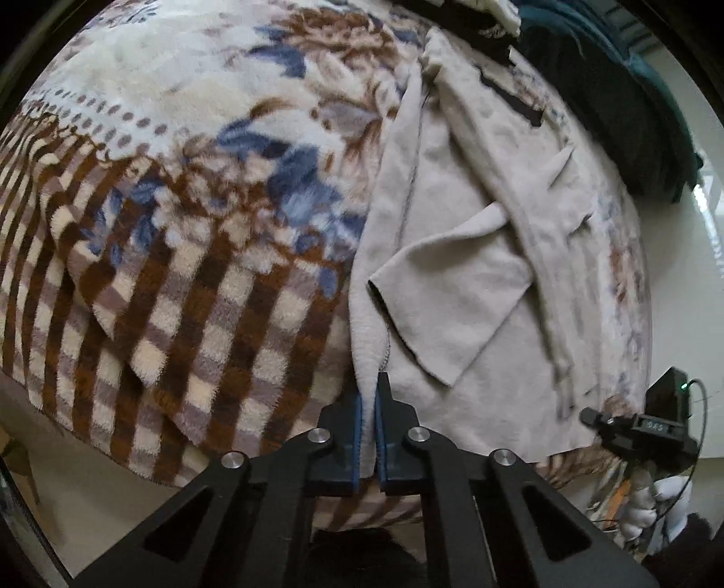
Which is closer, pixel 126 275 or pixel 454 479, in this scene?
pixel 454 479

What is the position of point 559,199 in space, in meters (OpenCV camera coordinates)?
(0.260, -0.140, 0.282)

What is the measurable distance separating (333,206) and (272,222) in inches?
1.49

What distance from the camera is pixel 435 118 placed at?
210 mm

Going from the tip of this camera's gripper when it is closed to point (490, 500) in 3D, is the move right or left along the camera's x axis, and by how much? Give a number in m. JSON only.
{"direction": "right", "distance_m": 0.036}

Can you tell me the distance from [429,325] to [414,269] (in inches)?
1.39

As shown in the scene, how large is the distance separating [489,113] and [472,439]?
350 millimetres

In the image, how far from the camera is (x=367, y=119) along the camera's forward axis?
171mm

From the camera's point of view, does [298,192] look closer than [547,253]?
Yes

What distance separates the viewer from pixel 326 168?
0.158 m

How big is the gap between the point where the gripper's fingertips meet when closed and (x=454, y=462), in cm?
7.0

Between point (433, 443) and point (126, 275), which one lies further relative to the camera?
point (126, 275)

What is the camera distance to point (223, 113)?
0.435 feet

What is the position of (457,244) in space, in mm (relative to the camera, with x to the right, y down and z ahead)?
(66, -43, 183)

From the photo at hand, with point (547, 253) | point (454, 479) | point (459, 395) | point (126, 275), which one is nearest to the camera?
point (454, 479)

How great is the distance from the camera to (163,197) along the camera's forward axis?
0.405 feet

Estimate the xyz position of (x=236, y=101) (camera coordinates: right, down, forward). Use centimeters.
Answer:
(-8.5, -13.7, 13.5)

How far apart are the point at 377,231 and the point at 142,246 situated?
14.0 centimetres

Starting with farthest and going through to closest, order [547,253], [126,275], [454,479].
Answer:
[547,253]
[126,275]
[454,479]

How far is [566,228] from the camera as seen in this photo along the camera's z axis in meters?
0.274

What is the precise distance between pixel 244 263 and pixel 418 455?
130 millimetres

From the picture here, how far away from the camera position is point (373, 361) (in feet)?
0.419

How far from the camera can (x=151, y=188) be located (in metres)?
0.119

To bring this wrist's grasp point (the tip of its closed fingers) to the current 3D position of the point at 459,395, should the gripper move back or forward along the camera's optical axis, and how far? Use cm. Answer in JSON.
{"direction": "forward", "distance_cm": 5.2}

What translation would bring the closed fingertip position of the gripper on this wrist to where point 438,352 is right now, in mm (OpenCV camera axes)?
(47, -5, 37)

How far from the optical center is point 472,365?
7.42 inches

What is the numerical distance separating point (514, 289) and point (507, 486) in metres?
0.198
